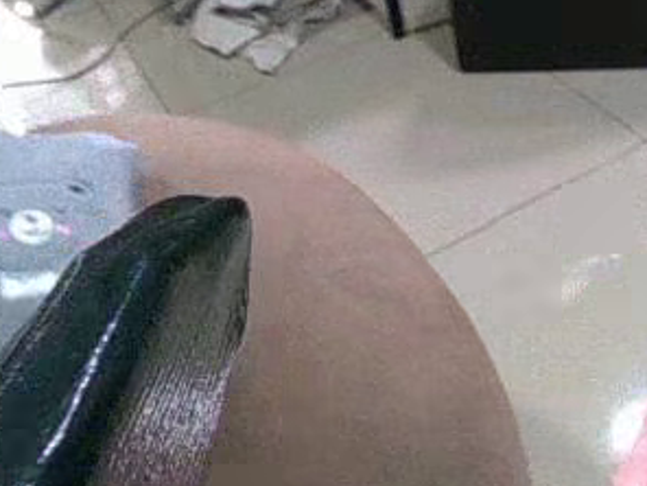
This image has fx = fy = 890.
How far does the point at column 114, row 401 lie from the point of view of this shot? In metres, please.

Around 0.070 m.

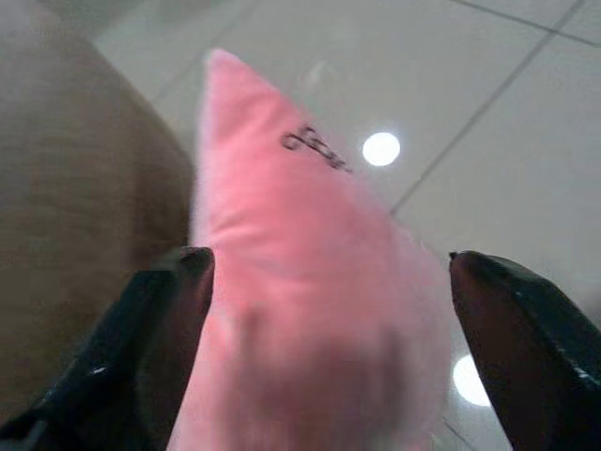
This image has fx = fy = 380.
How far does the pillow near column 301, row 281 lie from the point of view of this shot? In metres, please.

Around 0.180 m.

